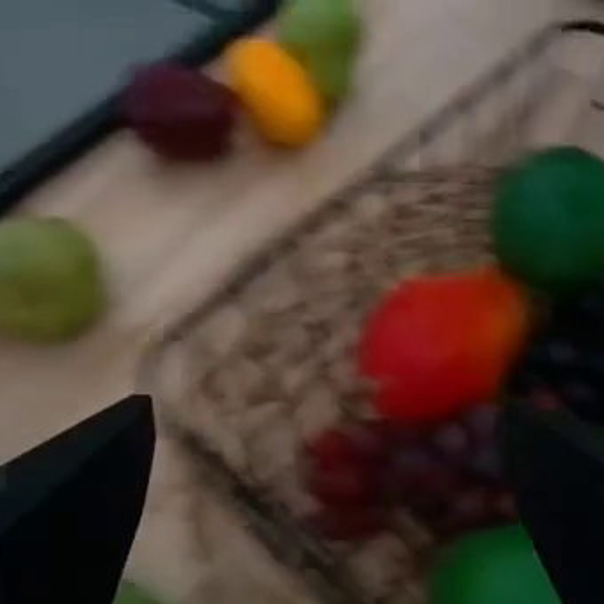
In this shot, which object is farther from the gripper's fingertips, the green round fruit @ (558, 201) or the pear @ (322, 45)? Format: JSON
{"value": "pear"}
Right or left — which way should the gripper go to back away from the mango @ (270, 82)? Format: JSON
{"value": "right"}
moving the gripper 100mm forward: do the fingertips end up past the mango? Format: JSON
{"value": false}
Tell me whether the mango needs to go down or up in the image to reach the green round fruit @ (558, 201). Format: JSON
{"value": "down"}
